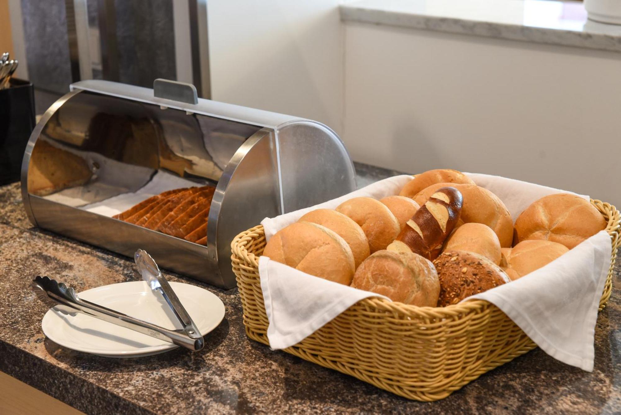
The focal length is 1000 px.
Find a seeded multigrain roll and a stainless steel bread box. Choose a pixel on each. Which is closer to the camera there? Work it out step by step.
Seeded multigrain roll: at (465, 276), depth ~ 102.2 cm
Stainless steel bread box: at (170, 159), depth ~ 147.5 cm
Compare the depths: 102.2 < 147.5
Answer: seeded multigrain roll
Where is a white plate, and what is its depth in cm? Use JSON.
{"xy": [135, 308], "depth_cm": 116.1}
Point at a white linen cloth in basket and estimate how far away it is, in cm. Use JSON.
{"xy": [522, 300], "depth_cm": 98.7}
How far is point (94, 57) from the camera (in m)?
1.757
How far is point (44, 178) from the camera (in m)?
1.452
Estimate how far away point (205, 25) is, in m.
1.774
